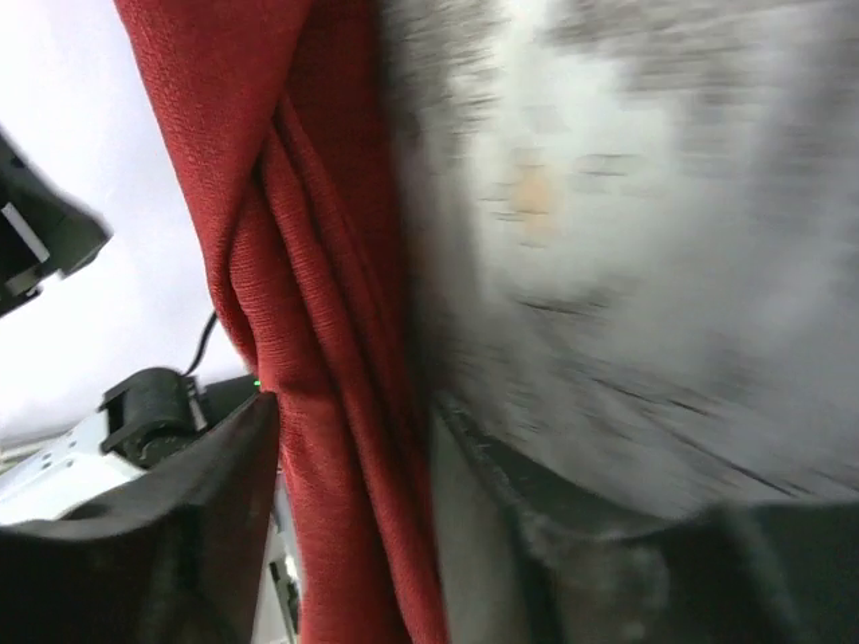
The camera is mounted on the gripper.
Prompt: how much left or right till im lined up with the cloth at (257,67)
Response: 2 centimetres left.

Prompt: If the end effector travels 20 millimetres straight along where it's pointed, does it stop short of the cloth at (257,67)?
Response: Yep.

